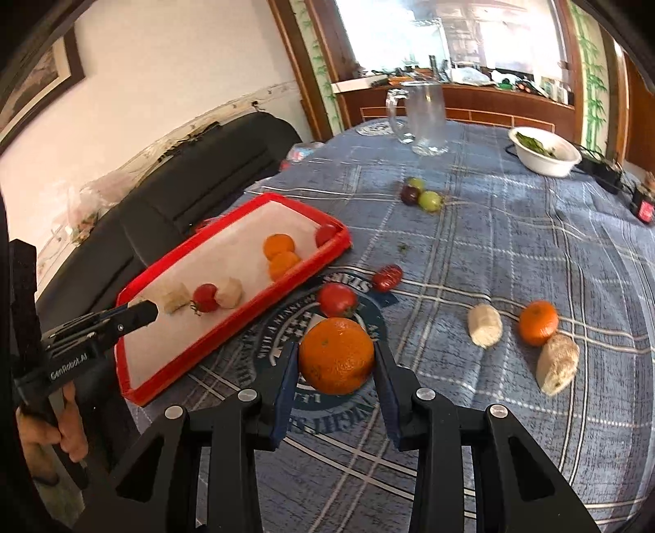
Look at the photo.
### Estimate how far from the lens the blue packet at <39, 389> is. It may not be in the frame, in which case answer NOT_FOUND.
NOT_FOUND

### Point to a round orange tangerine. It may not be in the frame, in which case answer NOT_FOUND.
<336, 355>

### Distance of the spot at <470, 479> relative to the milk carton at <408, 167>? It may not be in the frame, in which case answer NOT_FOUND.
NOT_FOUND

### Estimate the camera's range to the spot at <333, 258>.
262 mm

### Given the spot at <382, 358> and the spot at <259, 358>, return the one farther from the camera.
The spot at <259, 358>

